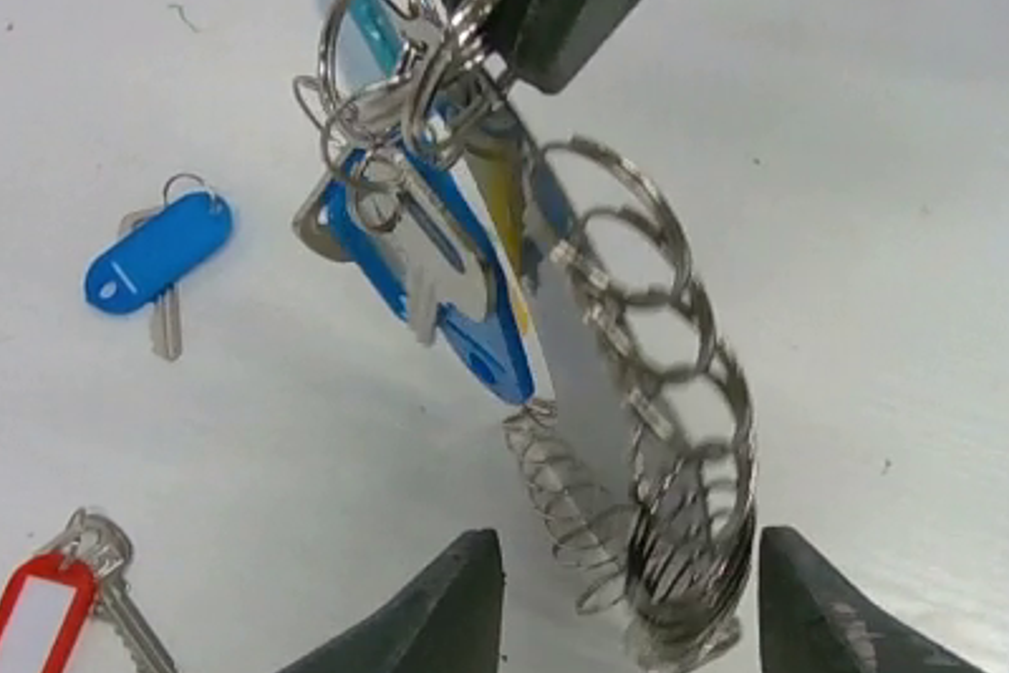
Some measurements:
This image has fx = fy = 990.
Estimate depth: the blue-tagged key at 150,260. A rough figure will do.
29 centimeters.
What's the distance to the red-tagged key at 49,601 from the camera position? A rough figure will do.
25 centimeters.
